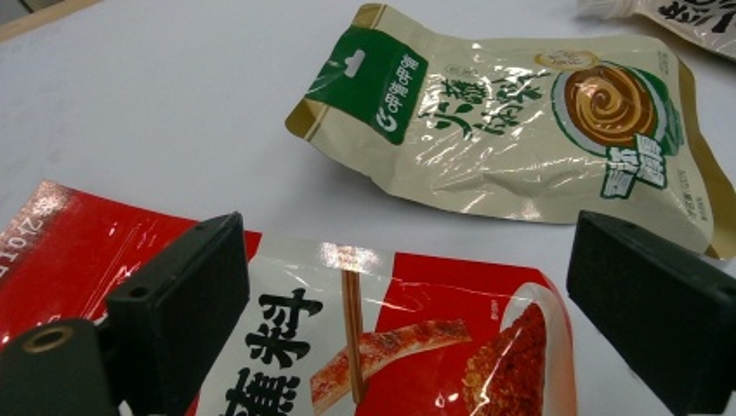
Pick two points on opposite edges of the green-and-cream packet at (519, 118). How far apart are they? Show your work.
Actual size ≈ 17.3 cm
Edges: (313, 83), (710, 151)
Size in pixels = √((710 - 313)² + (151 - 83)²) = 403 px
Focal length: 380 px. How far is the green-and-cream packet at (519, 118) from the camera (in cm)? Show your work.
Distance = focal length · actual size / size in pixels = 380 · 17.3 / 403 = 16.3 cm
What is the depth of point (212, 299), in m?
0.077
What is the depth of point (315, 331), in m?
0.125
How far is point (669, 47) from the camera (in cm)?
20.2
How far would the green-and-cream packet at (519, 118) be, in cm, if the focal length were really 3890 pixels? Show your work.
Distance = focal length · actual size / size in pixels = 3890 · 17.3 / 403 = 167.0 cm
